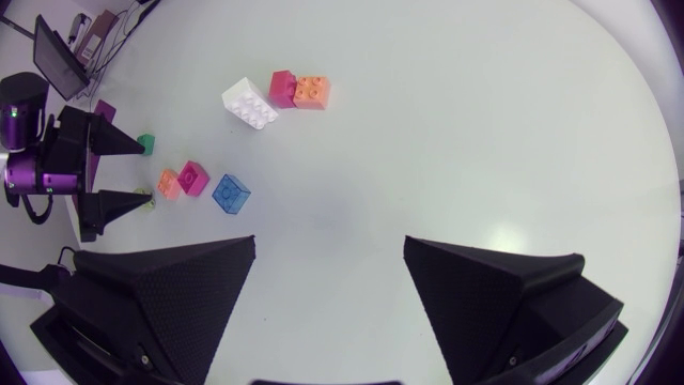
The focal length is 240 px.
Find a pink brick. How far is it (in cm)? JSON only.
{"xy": [193, 178], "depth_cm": 26.0}
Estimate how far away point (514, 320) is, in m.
0.040
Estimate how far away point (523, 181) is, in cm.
18.7
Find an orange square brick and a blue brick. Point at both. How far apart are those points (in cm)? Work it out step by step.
Orange square brick: at (312, 91), depth ≈ 23.4 cm
Blue brick: at (231, 193), depth ≈ 24.2 cm
Gap in the image plane ≈ 13.5 cm
Depth gap = 24.2 - 23.4 = 0.8 cm
Total distance = √(gap in the image plane² + depth gap²) = √(13.5² + 0.8²) = 13.5 cm
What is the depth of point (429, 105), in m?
0.224
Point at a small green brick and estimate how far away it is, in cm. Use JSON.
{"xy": [145, 139], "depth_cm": 30.5}
